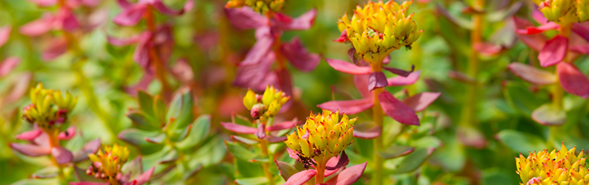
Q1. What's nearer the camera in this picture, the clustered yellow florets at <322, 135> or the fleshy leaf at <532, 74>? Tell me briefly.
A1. I'd say the clustered yellow florets.

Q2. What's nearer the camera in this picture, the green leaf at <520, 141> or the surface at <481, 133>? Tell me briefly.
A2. I'd say the green leaf at <520, 141>.

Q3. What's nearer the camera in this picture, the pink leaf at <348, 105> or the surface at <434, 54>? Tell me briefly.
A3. I'd say the pink leaf at <348, 105>.

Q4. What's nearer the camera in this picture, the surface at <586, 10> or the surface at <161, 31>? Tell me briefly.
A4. I'd say the surface at <586, 10>.

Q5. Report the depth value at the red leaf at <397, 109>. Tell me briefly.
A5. Maybe 26.8cm.

